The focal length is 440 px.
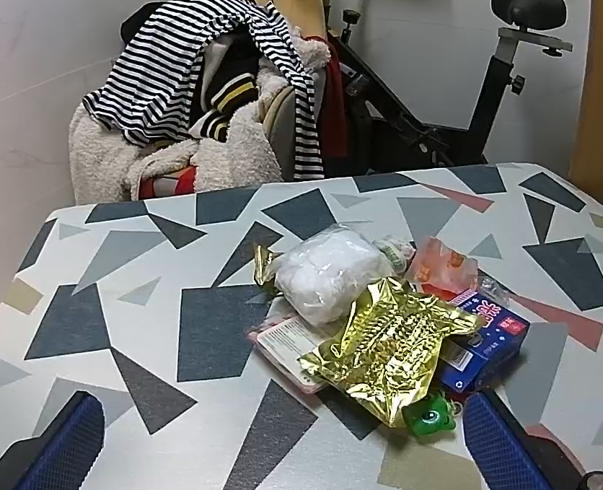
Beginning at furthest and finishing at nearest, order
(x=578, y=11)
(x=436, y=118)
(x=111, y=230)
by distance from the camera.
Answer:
1. (x=436, y=118)
2. (x=578, y=11)
3. (x=111, y=230)

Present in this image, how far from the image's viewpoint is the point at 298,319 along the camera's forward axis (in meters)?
0.46

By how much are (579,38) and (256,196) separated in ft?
3.66

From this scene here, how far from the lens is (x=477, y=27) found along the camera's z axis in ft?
4.03

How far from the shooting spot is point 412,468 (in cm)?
31.8

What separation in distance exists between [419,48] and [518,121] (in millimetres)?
414

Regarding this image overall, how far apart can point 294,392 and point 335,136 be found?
2.927ft

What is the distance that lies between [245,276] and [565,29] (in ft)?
4.03

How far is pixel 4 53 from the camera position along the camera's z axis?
0.86m

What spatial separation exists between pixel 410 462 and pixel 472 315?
5.55 inches

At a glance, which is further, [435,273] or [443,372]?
[435,273]

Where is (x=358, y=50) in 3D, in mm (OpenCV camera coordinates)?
(217, -717, 1524)

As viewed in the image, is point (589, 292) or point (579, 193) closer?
point (589, 292)

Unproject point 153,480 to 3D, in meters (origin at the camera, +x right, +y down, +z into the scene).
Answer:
(-0.121, 0.194, 0.315)

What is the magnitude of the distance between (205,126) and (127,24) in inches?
16.97

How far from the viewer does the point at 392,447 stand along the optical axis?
13.24 inches

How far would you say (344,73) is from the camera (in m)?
1.30

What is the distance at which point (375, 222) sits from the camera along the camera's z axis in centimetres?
63.5

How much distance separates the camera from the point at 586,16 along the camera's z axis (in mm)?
993

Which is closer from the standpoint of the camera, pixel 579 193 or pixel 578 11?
pixel 579 193

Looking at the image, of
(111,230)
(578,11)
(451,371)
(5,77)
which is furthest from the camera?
(578,11)

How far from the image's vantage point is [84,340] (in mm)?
455

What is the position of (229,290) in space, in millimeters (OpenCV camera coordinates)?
(-86, 54, 524)
